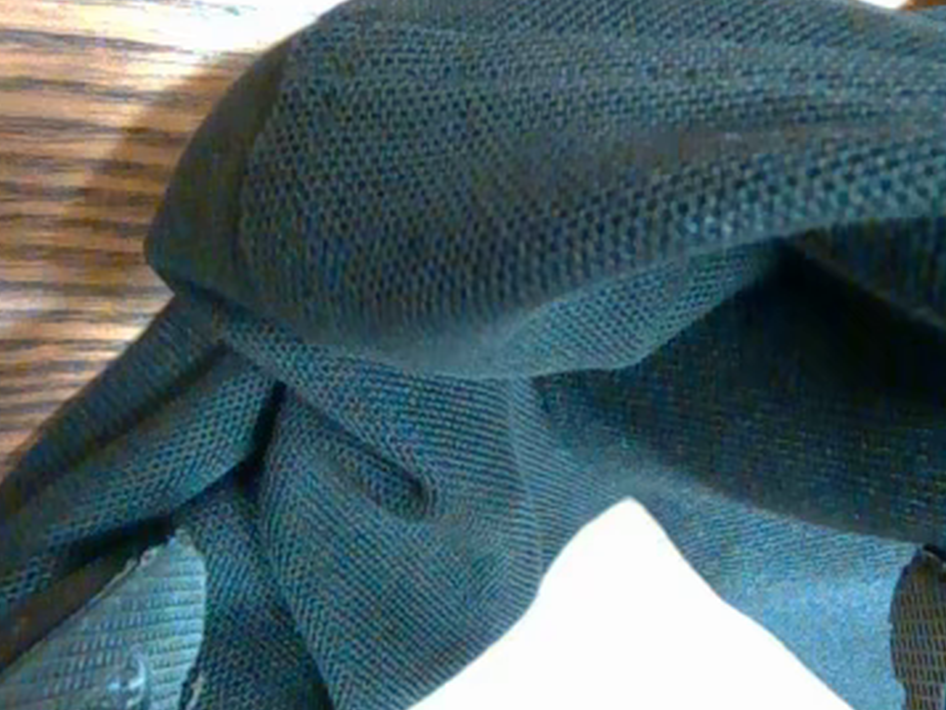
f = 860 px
the black garment at 836,178 depth estimate: 6.6 centimetres
the black garment at 836,178 left or right of hand: right
Own-frame vertical TCP shift toward the black garment at 836,178: up
